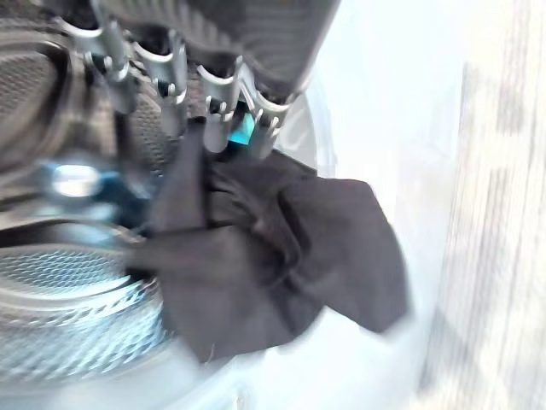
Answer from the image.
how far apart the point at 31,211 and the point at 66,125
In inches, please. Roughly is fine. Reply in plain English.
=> distance from the point at 31,211 to the point at 66,125 is roughly 3 in
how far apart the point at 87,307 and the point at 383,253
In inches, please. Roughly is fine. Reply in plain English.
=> distance from the point at 87,307 to the point at 383,253 is roughly 4 in
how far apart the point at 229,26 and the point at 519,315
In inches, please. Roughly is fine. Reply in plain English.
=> distance from the point at 229,26 to the point at 519,315 is roughly 13 in
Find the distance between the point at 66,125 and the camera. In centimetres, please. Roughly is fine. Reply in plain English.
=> The distance from the camera to the point at 66,125 is 15 cm.
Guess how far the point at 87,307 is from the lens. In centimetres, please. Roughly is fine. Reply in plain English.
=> Seen from the camera, the point at 87,307 lies at a depth of 10 cm.
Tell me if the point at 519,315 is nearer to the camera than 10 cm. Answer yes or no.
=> no
